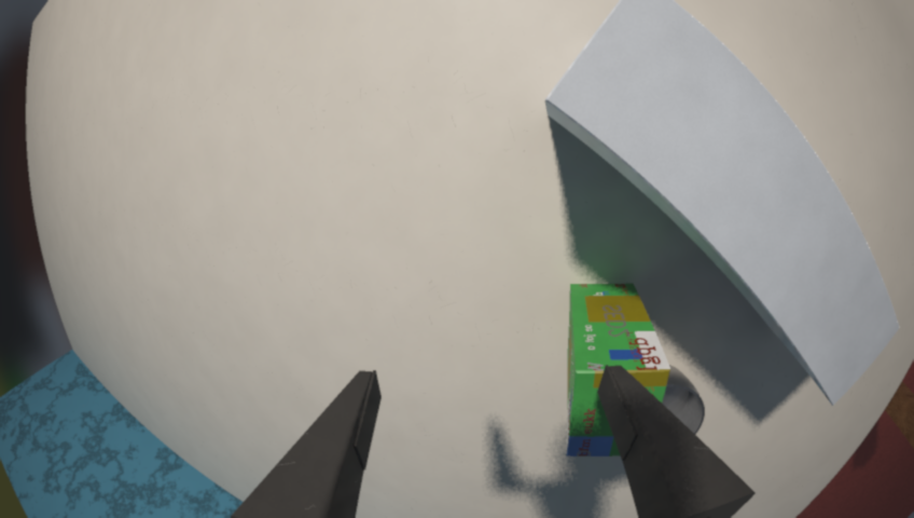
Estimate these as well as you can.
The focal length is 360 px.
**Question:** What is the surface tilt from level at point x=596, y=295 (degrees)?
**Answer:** 90

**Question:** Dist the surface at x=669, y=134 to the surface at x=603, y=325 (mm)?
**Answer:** 112

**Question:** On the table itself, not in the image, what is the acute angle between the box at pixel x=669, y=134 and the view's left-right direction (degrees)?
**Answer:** 34

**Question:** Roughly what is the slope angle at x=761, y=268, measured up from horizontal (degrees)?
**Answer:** 0

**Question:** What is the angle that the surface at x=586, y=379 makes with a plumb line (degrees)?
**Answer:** 90

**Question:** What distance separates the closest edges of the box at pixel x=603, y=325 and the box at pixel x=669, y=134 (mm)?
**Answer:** 51

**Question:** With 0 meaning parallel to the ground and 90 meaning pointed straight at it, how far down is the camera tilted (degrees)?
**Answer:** 66

